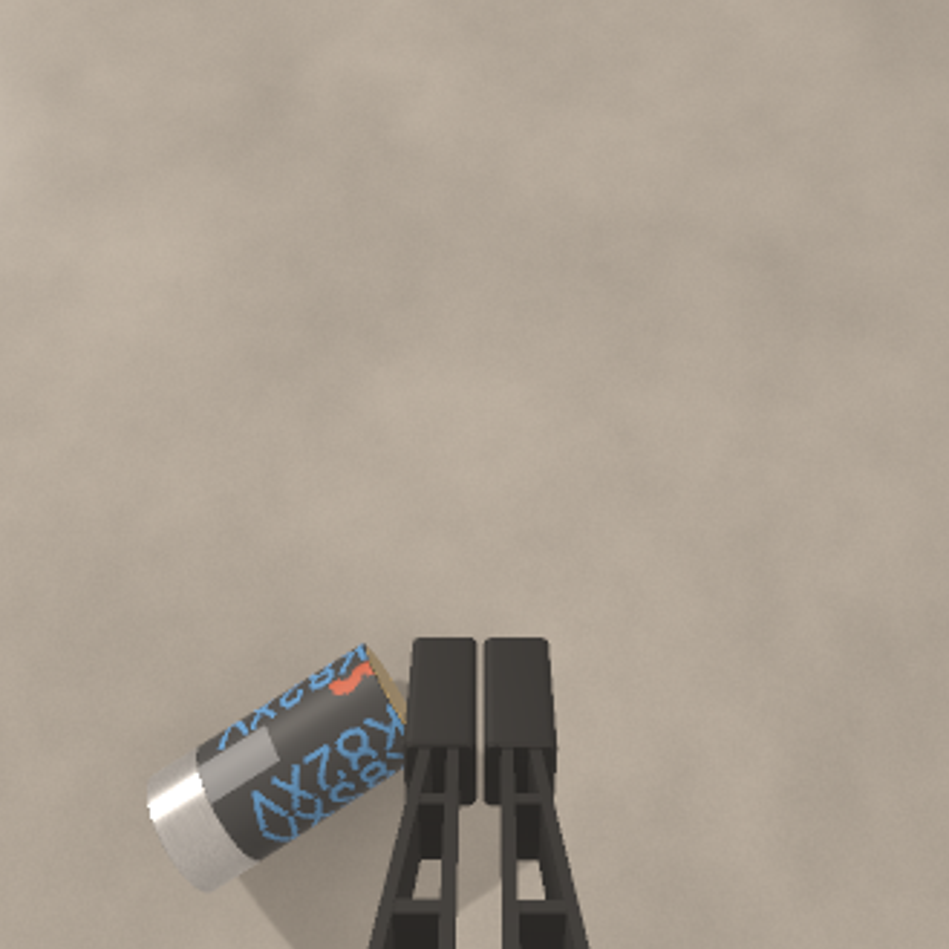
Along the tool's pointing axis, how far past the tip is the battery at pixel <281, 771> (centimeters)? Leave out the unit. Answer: 1.4
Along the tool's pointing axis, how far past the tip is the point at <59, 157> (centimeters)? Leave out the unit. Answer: 14.3
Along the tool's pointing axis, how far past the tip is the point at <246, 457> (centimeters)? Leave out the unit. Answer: 8.2
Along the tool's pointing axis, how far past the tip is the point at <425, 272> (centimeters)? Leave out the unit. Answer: 11.6
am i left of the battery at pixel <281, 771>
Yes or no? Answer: no
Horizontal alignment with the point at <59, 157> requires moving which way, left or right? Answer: left
